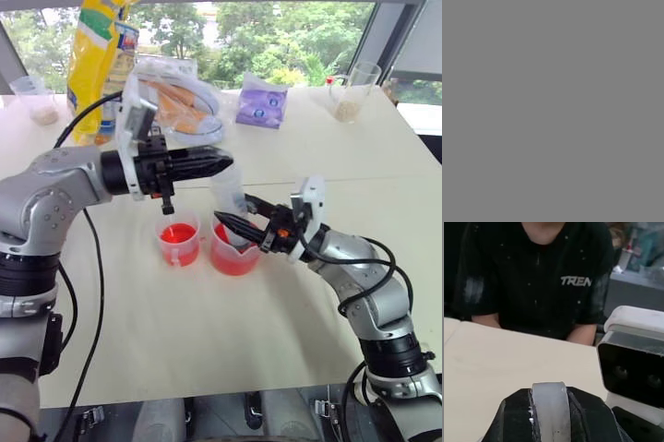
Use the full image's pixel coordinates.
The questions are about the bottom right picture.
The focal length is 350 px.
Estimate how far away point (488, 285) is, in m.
0.92
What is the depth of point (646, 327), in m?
0.17
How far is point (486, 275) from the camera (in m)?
0.91
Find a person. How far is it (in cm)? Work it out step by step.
Location: (535, 250)
Edges: (464, 230), (614, 256)
Size in the image = √((614 - 464)² + (256 - 230)²) = 152 px
Real size ≈ 41.0 cm
Distance = focal length · real size / size in the image = 350 · 41.0 / 152 = 94.4 cm
